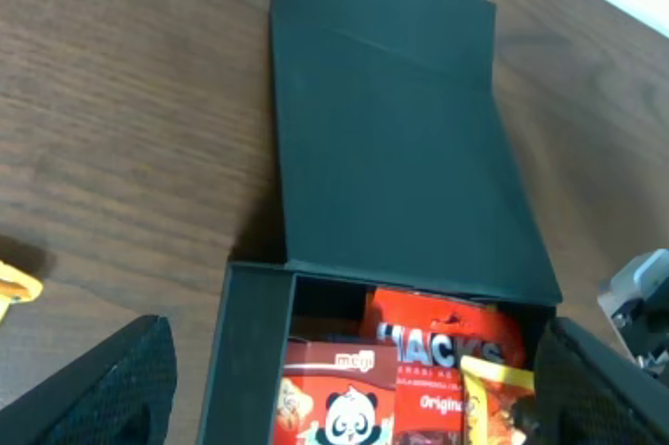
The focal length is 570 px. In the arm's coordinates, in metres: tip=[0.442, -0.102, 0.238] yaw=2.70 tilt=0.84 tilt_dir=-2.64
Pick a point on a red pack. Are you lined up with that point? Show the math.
Red pack: pixel (333, 423)
Where the gripper would land if lowered straight down: (90, 279)
Gap right in the image ≈ 0.101 m
Gap up in the image ≈ -0.065 m
Image right, in the arm's axes = (cos(yaw), sin(yaw)) = (cos(2.70), sin(2.70)) = (-0.904, 0.427)
Image up, in the arm's axes = (-sin(yaw), cos(yaw)) = (-0.427, -0.904)
Move = gap right · image right + gap up · image up = 0.101 · (-0.904, 0.427) + (-0.065) · (-0.427, -0.904) = (-0.064, 0.102) m
Goal = tip + move = (0.442, -0.102) + (-0.064, 0.102) = (0.378, 0.000) m
Length of the move = √((-0.064)² + 0.102²) = 0.120 m
Lined up (within 0.02 m)? 0.120 ≥ 0.02, so no
